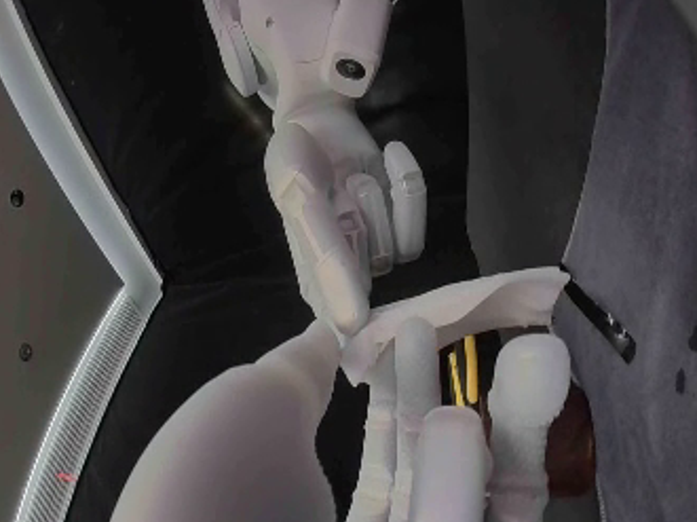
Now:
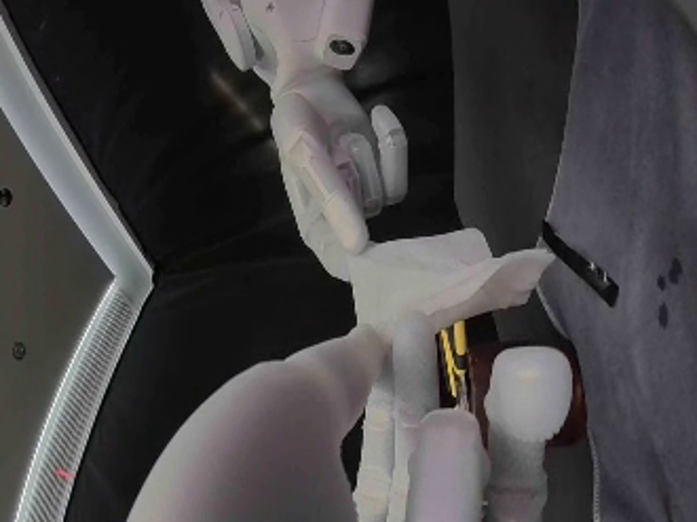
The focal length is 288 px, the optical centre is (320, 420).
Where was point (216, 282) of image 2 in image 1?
[225, 296]
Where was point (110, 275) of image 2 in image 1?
[120, 282]
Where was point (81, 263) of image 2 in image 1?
[90, 267]
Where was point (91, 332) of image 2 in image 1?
[99, 338]
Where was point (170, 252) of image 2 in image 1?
[180, 262]
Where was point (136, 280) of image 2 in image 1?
[145, 288]
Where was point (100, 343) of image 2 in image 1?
[107, 349]
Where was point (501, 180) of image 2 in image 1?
[517, 214]
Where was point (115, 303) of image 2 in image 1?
[123, 310]
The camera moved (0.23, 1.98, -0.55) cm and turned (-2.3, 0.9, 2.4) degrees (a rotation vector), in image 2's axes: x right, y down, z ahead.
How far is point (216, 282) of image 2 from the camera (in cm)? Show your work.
In image 1: (225, 296)
Lens distortion: too large to triangulate
Depth by eye: about 106.3 cm
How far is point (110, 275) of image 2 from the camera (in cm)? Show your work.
In image 1: (120, 282)
Lens distortion: too large to triangulate
Depth by eye: about 104.5 cm
